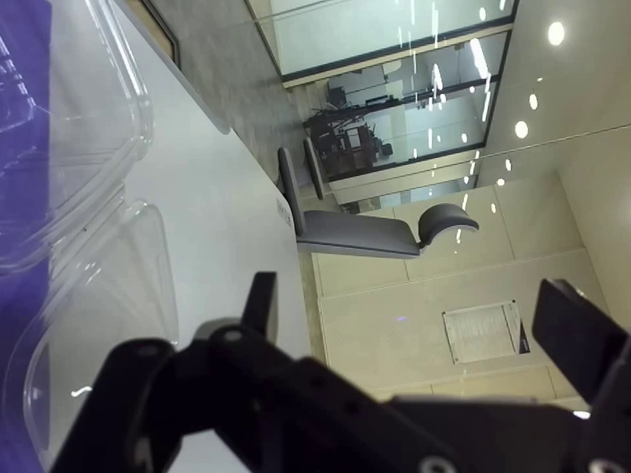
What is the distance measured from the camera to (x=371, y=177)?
664.1 centimetres

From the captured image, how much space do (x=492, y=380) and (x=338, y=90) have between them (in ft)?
12.295

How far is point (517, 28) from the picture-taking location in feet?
16.746

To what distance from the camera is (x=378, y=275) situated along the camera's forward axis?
5.220 metres

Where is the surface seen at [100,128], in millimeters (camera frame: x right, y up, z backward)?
(-155, 78, -350)

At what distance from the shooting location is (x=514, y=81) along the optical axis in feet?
17.753

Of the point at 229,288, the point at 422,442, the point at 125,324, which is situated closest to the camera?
the point at 422,442

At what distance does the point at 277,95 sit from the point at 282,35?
27.68 inches

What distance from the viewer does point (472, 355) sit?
4.772 metres

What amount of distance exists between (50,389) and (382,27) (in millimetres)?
5668

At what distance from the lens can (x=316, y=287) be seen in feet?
17.438

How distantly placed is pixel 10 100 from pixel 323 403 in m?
0.269

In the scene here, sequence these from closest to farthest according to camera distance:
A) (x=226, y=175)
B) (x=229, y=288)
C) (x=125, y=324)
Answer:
1. (x=125, y=324)
2. (x=229, y=288)
3. (x=226, y=175)

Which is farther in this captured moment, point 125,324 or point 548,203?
point 548,203

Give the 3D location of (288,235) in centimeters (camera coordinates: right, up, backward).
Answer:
(-5.1, 0.2, -89.4)

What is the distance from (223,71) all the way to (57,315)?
3.418 m

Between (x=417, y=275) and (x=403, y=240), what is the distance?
3.730 m

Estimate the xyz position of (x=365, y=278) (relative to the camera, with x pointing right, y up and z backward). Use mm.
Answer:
(538, -455, -5238)

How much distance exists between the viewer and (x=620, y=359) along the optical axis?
10.6cm

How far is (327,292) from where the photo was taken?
5276 millimetres

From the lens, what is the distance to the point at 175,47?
2.618 m

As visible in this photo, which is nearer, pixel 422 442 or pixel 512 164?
pixel 422 442

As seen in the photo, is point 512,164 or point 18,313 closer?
point 18,313
